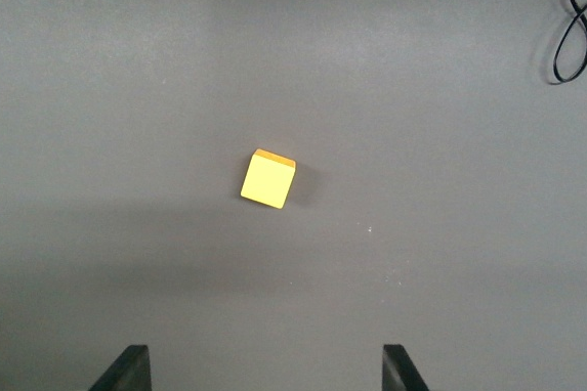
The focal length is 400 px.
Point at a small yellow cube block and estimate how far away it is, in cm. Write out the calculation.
Location: (271, 171)
Edges: (261, 201), (276, 155)
Size in the image = √((276 - 261)² + (201 - 155)²) = 48 px
Physical size ≈ 5.6 cm
Depth = focal length × physical size / size in the image = 400 × 5.6 / 48 = 46.7 cm
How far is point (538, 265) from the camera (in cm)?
52.5
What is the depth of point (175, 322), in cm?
56.1
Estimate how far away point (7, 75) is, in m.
0.468
